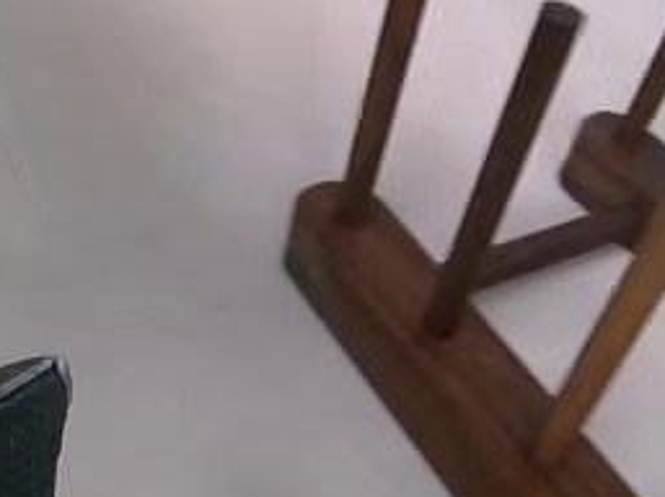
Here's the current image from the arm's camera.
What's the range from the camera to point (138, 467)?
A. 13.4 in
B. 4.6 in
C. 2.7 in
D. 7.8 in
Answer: D
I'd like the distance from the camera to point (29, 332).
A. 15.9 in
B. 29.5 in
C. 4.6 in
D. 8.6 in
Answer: D
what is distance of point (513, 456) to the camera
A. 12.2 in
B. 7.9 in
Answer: B
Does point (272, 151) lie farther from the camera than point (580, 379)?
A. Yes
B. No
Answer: A
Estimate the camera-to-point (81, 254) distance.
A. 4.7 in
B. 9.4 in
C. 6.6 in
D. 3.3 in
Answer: B
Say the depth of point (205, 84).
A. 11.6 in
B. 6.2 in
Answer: A
